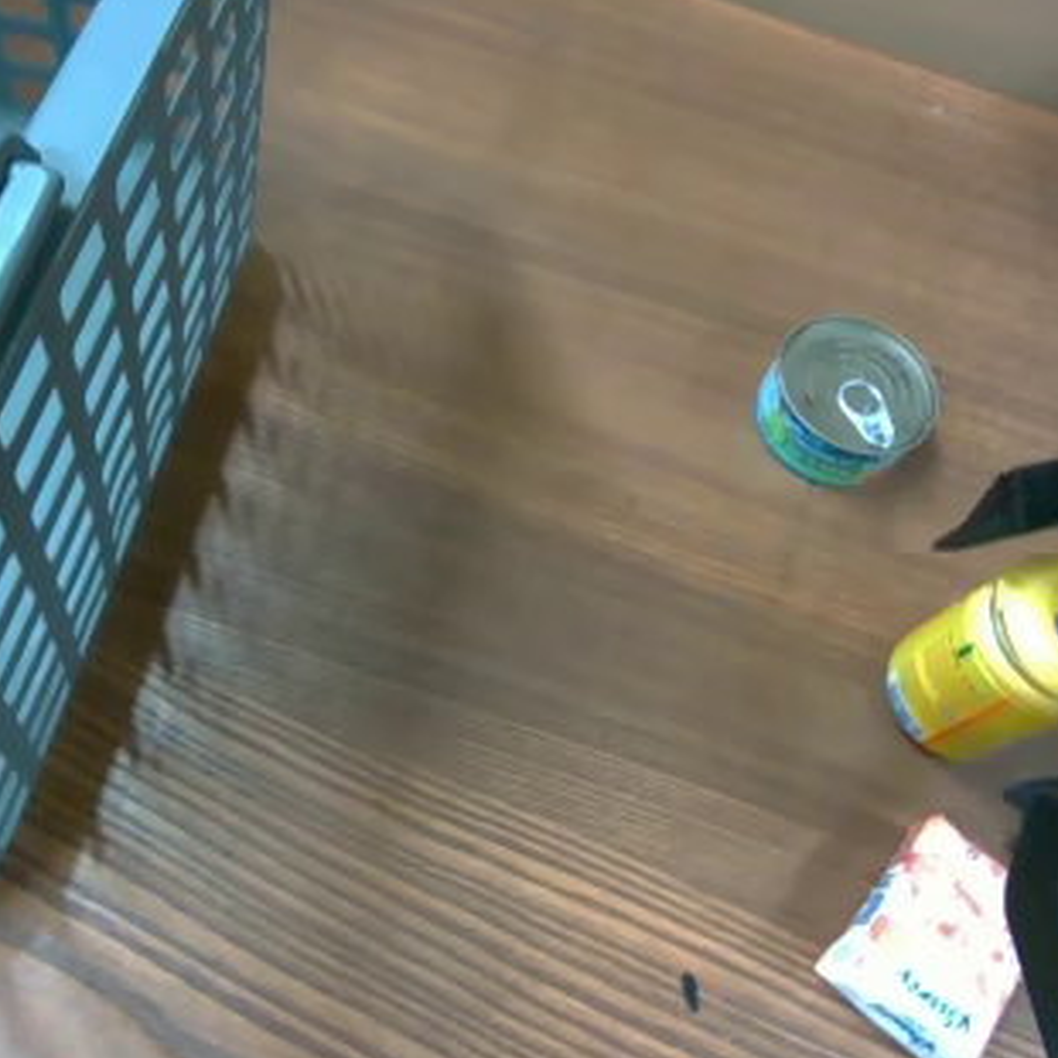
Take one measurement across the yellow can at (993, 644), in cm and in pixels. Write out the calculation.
True size ≈ 5.5 cm
Endpoints: (972, 591), (1031, 736)
Apparent size = √((1031 - 972)² + (736 - 591)²) = 157 px
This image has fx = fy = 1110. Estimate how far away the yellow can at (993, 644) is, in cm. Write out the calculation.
Distance = focal length × true size / apparent size = 1110 × 5.5 / 157 = 38.9 cm
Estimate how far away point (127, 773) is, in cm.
41.8
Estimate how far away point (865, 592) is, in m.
0.486
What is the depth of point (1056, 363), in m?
0.559
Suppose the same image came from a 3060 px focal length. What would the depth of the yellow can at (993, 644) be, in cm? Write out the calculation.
Distance = focal length × true size / apparent size = 3060 × 5.5 / 157 = 107.2 cm
